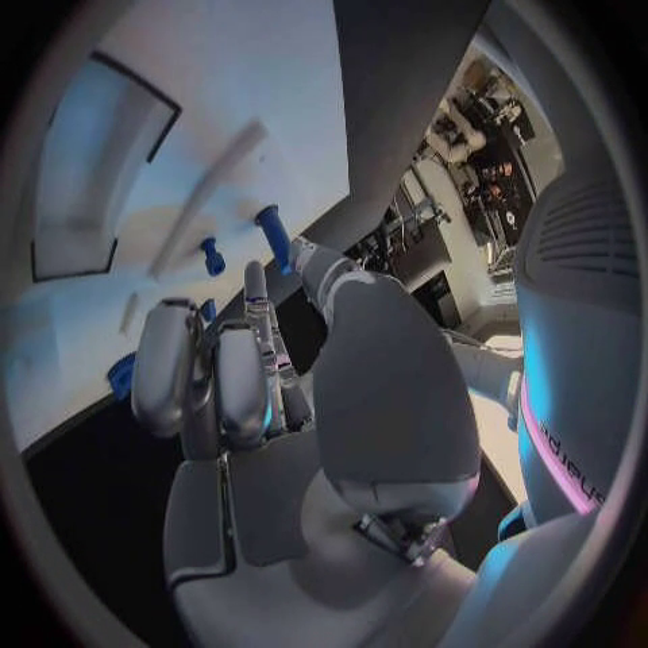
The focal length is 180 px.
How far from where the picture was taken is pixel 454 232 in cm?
230.4

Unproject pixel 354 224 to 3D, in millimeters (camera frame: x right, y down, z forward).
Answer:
(77, -174, 372)

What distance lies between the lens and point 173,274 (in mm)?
108

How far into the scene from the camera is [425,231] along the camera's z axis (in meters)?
1.327

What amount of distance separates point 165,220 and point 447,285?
3.215 m

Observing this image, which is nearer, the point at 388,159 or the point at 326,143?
the point at 326,143

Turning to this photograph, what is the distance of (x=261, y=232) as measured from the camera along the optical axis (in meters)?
0.152

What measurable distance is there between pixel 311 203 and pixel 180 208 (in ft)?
0.413

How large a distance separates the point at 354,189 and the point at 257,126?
0.175 metres

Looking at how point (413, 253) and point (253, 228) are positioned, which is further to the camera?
point (413, 253)

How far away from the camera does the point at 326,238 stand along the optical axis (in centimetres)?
32.8

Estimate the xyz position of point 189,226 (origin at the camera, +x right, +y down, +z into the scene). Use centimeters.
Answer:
(-7.6, -4.6, 8.5)

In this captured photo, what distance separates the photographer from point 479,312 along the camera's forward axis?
2328 mm

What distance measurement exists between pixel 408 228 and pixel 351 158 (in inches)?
60.25

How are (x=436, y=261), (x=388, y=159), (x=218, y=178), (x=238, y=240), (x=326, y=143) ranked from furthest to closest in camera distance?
(x=436, y=261)
(x=388, y=159)
(x=238, y=240)
(x=326, y=143)
(x=218, y=178)

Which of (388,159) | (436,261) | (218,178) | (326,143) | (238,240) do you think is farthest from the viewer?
(436,261)

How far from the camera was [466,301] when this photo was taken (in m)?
2.388

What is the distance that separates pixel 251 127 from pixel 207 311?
16.7 centimetres

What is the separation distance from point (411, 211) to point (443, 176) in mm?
1939

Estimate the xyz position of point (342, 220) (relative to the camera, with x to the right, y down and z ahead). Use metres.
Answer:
(0.040, -0.143, 0.294)

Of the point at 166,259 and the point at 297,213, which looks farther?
the point at 297,213

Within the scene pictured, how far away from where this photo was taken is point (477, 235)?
85.02 inches

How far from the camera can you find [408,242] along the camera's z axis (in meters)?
1.388
